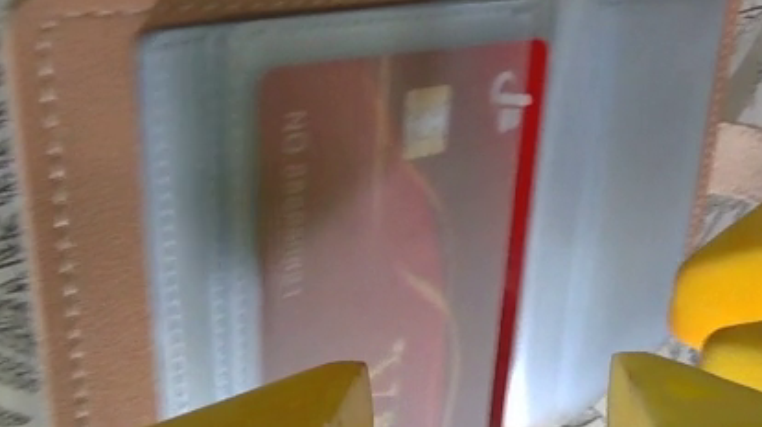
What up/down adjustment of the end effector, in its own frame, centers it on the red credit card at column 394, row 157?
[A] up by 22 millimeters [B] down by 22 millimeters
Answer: A
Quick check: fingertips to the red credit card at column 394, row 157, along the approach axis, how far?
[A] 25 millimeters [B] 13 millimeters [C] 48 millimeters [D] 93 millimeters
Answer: A
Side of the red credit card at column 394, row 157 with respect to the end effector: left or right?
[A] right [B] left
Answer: B
